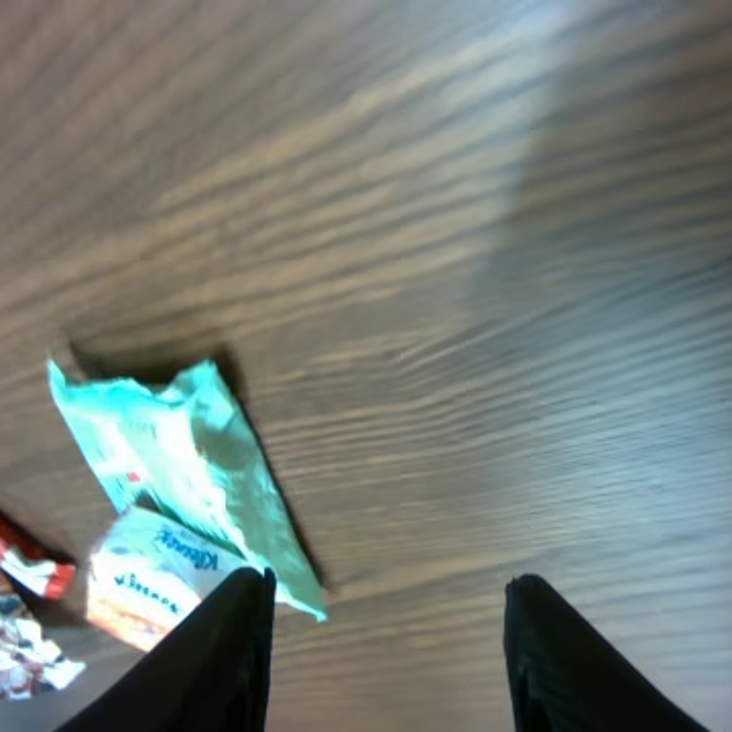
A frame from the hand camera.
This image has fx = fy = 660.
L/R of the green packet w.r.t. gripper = left
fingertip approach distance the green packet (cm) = 11.8
